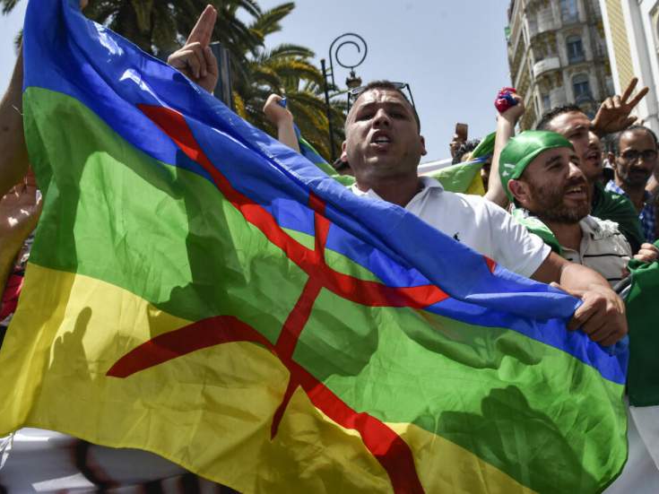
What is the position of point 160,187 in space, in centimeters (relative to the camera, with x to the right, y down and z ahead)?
(-52, -18, 241)

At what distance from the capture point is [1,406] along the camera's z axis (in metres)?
2.16

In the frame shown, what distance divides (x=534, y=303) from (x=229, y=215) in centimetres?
95

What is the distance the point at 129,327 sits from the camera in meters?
2.29

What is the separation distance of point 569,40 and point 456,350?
63.6m

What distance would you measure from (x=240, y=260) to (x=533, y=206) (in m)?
1.36

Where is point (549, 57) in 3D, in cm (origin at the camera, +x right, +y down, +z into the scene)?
(1777, -1531, 6200)

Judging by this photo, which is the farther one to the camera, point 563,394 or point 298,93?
point 298,93

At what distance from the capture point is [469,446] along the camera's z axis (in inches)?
85.9

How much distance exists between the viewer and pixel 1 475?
250 cm

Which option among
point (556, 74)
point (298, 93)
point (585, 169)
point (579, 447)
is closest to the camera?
point (579, 447)

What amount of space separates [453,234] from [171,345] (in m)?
0.99

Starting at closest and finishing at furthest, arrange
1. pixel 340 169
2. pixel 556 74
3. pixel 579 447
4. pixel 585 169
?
pixel 579 447 → pixel 585 169 → pixel 340 169 → pixel 556 74

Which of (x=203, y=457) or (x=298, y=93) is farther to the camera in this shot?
(x=298, y=93)

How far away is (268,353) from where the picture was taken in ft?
7.61

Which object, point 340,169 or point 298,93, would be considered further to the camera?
point 298,93

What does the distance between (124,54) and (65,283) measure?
0.76 meters

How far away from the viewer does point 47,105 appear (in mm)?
2318

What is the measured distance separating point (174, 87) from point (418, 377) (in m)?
1.19

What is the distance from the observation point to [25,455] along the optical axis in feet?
8.21

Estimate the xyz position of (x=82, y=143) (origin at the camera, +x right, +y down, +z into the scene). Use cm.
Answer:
(-74, -31, 238)

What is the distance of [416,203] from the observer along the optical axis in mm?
2764

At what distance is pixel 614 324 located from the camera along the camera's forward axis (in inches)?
86.1
